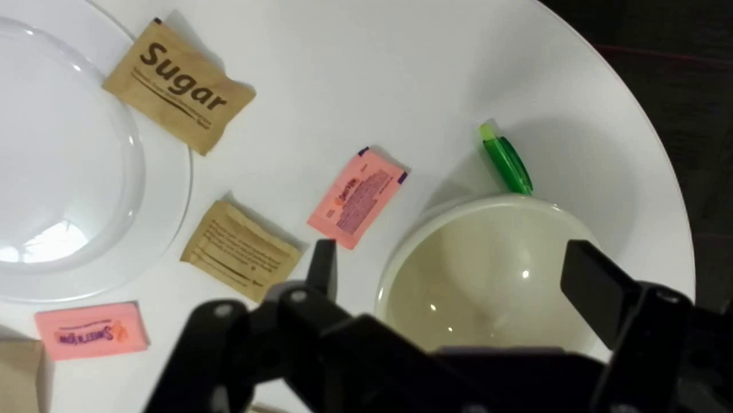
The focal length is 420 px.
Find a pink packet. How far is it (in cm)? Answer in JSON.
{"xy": [370, 179], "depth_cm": 25.9}
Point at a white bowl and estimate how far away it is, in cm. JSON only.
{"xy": [472, 294], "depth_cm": 29.3}
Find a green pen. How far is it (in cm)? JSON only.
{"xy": [500, 149], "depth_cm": 25.7}
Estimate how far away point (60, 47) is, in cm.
20.5
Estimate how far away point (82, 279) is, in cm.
25.3
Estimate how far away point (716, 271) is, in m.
1.259
